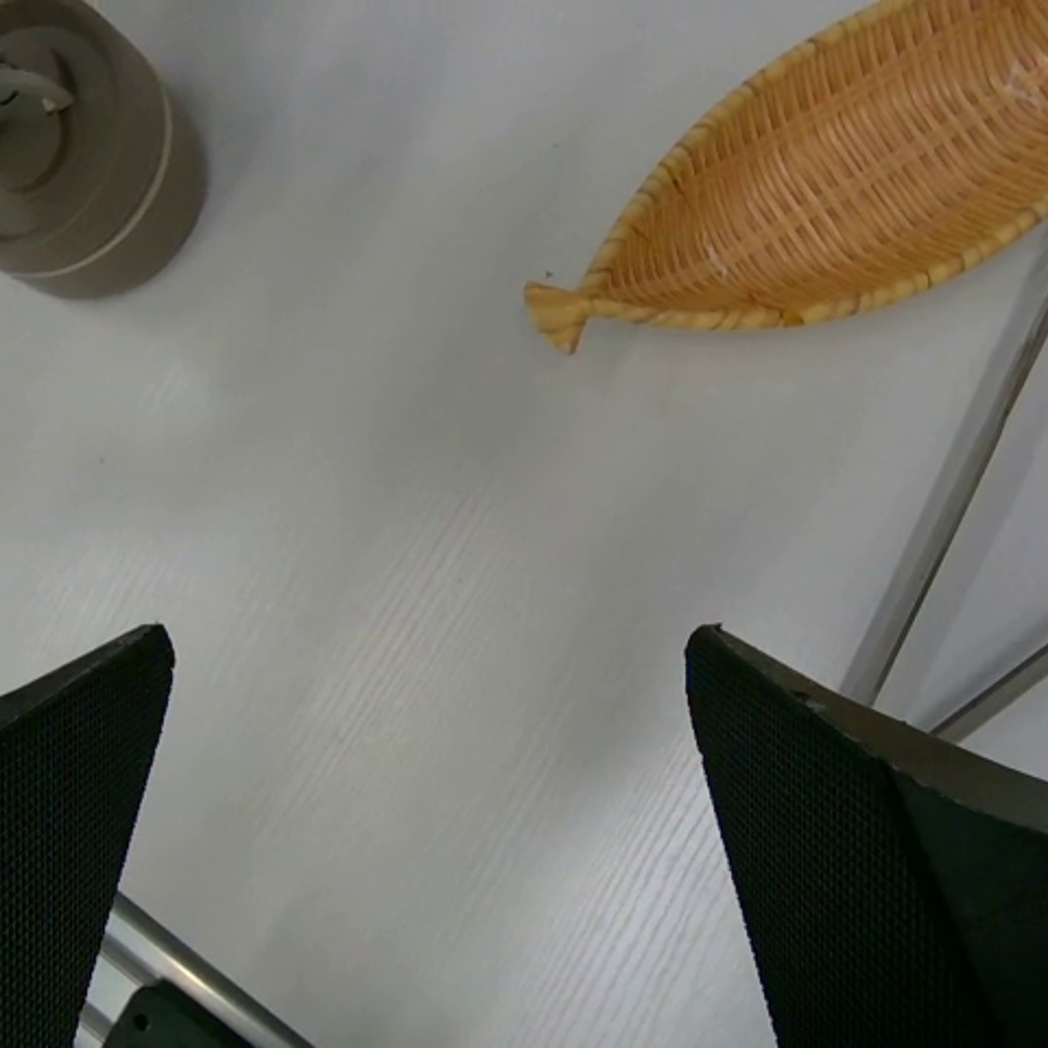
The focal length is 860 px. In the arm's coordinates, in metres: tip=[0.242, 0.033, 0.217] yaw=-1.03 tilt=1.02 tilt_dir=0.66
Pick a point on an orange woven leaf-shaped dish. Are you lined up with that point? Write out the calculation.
Orange woven leaf-shaped dish: at (926, 129)
Where the gripper would land if lowered straight down: (521, 647)
Gap right in the picture ≈ 0.160 m
Gap up in the picture ≈ 0.199 m
Picture right, in the arm's axes = (cos(yaw), sin(yaw)) = (cos(-1.03), sin(-1.03)) = (0.515, -0.857)
Picture up, in the arm's axes = (-sin(yaw), cos(yaw)) = (0.857, 0.515)
Move = gap right × picture right + gap up × picture up = 0.160 × (0.515, -0.857) + 0.199 × (0.857, 0.515) = (0.253, -0.035) m
Goal = tip + move = (0.242, 0.033) + (0.253, -0.035) = (0.495, -0.002) m
Distance to move = √(0.253² + (-0.035)²) = 0.255 m
Lined up (within 0.02 m)? 0.255 ≥ 0.02, so no
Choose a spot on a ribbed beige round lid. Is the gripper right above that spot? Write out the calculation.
Ribbed beige round lid: at (77, 201)
Where the gripper would land if lowered straight down: (521, 647)
Gap right in the picture ≈ -0.175 m
Gap up in the picture ≈ 0.179 m
Picture right, in the arm's axes = (cos(yaw), sin(yaw)) = (cos(-1.03), sin(-1.03)) = (0.515, -0.857)
Picture up, in the arm's axes = (-sin(yaw), cos(yaw)) = (0.857, 0.515)
Move = gap right × picture right + gap up × picture up = -0.175 × (0.515, -0.857) + 0.179 × (0.857, 0.515) = (0.063, 0.242) m
Goal = tip + move = (0.242, 0.033) + (0.063, 0.242) = (0.305, 0.275) m
Distance to move = √(0.063² + 0.242²) = 0.250 m
Lined up (within 0.02 m)? 0.250 ≥ 0.02, so no
